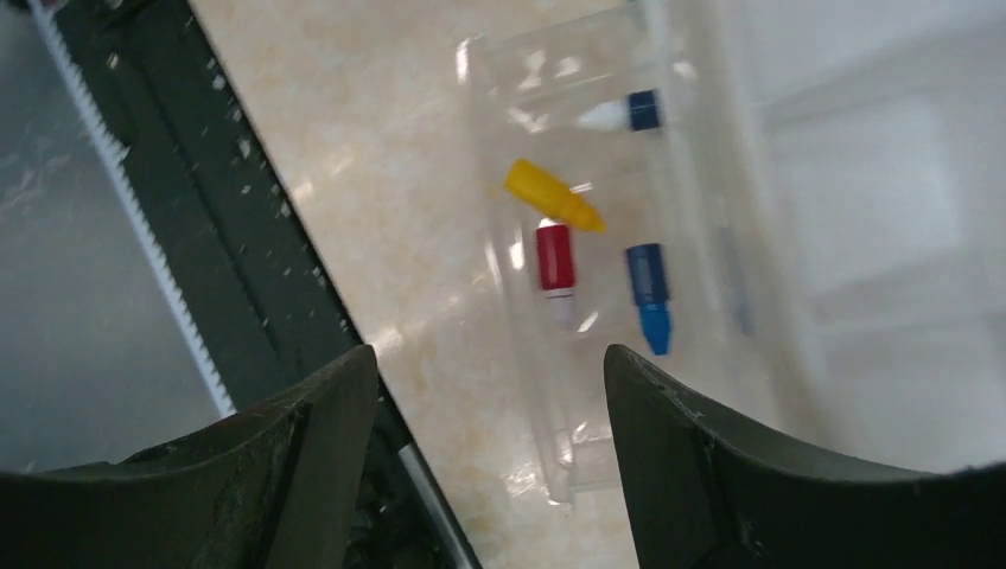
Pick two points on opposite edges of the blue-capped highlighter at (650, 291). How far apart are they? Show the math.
Physical size: about 5.9 cm
Edge pixels: (642, 244), (663, 355)
Apparent size = sqrt((663 - 642)^2 + (355 - 244)^2) = 113 px
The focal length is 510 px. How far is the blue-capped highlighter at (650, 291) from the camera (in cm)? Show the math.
Distance from the camera = focal length * physical size / apparent size = 510 * 5.9 / 113 = 26.6 cm
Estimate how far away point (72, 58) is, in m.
0.44
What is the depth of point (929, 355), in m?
0.14
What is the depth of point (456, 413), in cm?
37.7
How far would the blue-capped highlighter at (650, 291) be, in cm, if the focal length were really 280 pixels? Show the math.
Distance from the camera = focal length * physical size / apparent size = 280 * 5.9 / 113 = 14.6 cm
